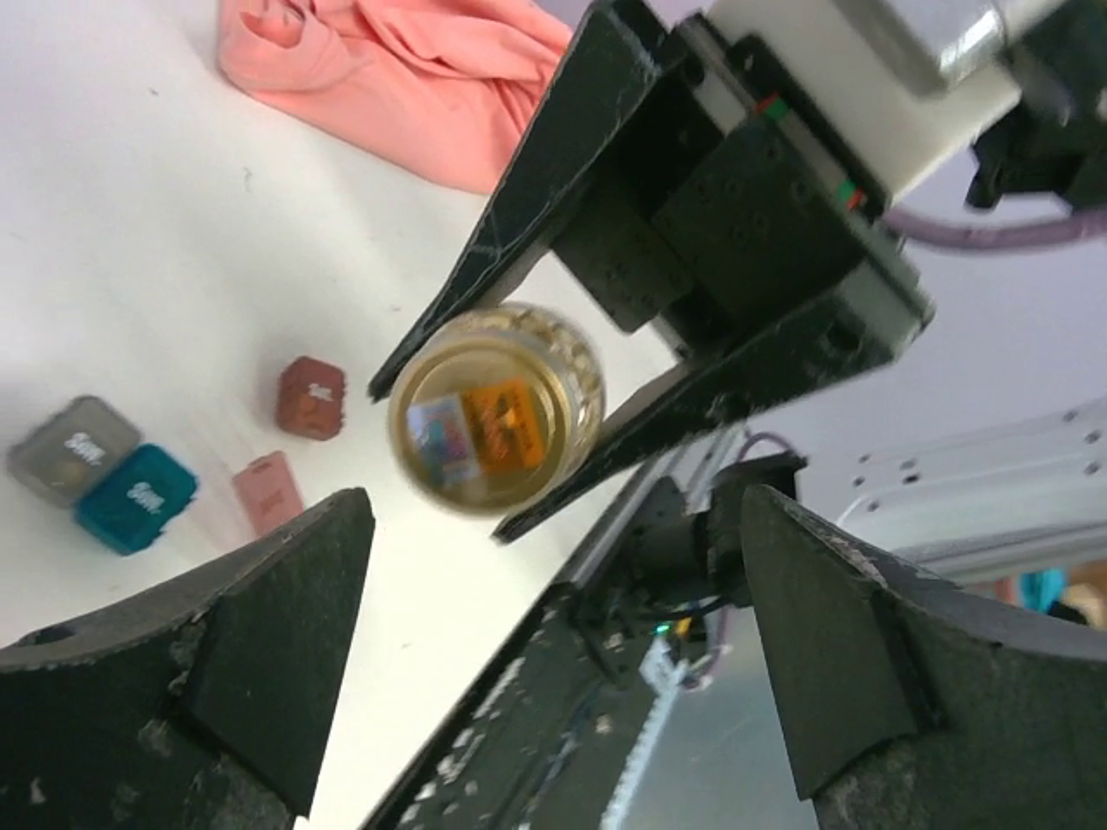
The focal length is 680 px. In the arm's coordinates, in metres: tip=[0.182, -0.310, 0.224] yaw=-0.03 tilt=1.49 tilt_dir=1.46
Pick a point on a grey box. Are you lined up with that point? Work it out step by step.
Grey box: pixel (75, 450)
Where the gripper would land, going straight down: (553, 500)
Error right in the picture ≈ -0.063 m
Error up in the picture ≈ 0.061 m
Picture right, in the arm's axes = (cos(yaw), sin(yaw)) = (cos(-0.03), sin(-0.03)) = (1.000, -0.030)
Picture up, in the arm's axes = (-sin(yaw), cos(yaw)) = (0.030, 1.000)
Move = error right · picture right + error up · picture up = -0.063 · (1.000, -0.030) + 0.061 · (0.030, 1.000) = (-0.061, 0.063) m
New position = tip + move = (0.182, -0.310) + (-0.061, 0.063) = (0.121, -0.247) m
Length of the move = √((-0.061)² + 0.063²) = 0.088 m
Lined up (within 0.02 m)? 0.088 ≥ 0.02, so no
